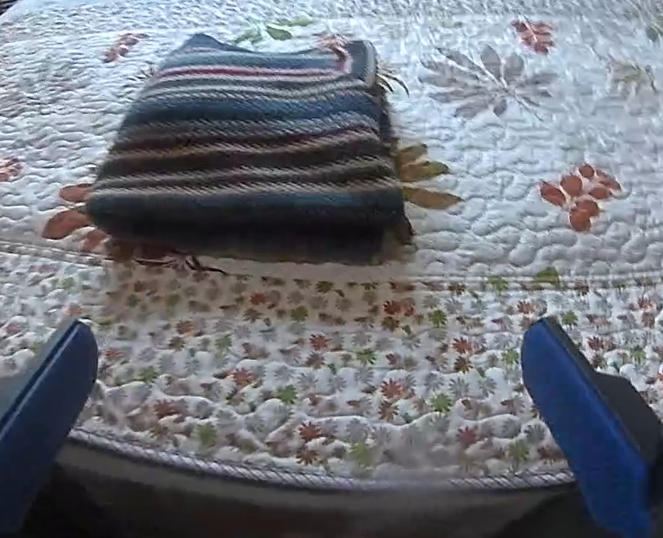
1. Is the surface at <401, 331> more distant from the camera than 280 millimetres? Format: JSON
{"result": true}
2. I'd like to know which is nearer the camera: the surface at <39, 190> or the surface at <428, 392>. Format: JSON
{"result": "surface at <428, 392>"}
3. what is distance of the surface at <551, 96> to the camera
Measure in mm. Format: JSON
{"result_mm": 515}
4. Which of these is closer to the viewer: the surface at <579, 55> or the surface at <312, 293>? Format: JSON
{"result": "surface at <312, 293>"}
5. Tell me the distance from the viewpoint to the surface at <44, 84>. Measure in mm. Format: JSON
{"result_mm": 628}
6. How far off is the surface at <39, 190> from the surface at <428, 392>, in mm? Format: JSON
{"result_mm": 424}
